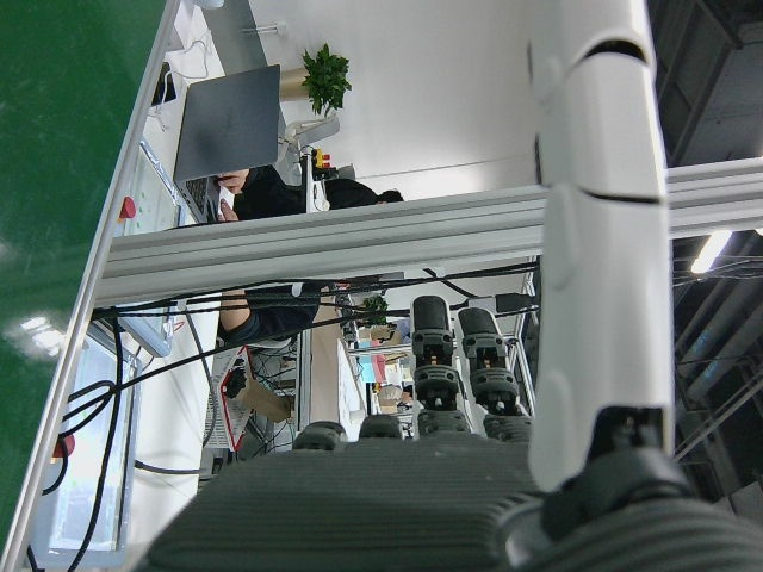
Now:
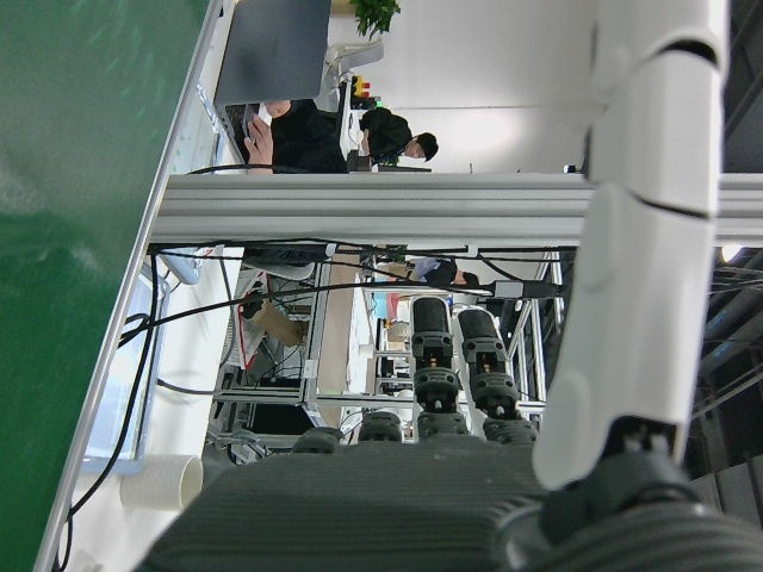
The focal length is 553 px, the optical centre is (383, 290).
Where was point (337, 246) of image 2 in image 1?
[306, 288]
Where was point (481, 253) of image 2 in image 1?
[448, 279]
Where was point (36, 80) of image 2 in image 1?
out of view
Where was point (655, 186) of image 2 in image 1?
moved
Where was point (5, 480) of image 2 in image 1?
out of view
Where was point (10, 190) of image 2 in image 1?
out of view
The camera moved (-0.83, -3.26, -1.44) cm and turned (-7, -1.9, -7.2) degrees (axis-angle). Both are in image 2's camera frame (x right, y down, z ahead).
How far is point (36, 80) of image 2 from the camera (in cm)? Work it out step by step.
Same point in image 1: out of view, so can't triangulate
Depth by eye ≈ 24.7 cm
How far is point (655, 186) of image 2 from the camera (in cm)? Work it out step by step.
Same point in image 1: it moved, so can't triangulate
Depth by eye ≈ 7.6 cm
